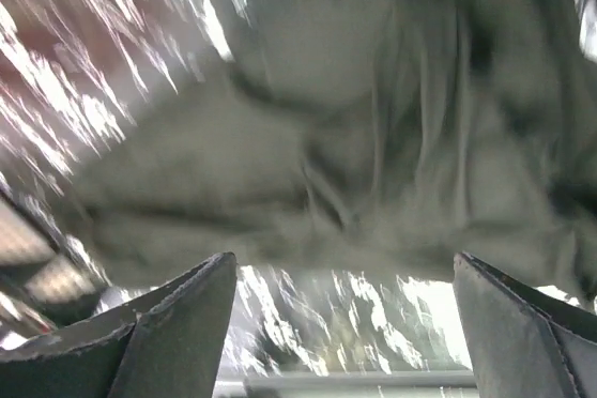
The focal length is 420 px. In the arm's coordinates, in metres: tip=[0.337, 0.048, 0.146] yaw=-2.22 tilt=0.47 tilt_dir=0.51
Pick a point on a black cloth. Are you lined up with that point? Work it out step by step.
Black cloth: pixel (408, 115)
Where the gripper would land: (441, 102)
Gap right in the picture ≈ -0.020 m
Gap up in the picture ≈ -0.013 m
Picture right, in the arm's axes = (cos(yaw), sin(yaw)) = (cos(-2.22), sin(-2.22)) = (-0.605, -0.797)
Picture up, in the arm's axes = (-sin(yaw), cos(yaw)) = (0.797, -0.605)
Move = gap right · picture right + gap up · picture up = -0.020 · (-0.605, -0.797) + (-0.013) · (0.797, -0.605) = (0.002, 0.024) m
Goal = tip + move = (0.337, 0.048) + (0.002, 0.024) = (0.339, 0.072) m
Length of the move = √(0.002² + 0.024²) = 0.024 m
Lined up (within 0.02 m)? 0.024 ≥ 0.02, so no
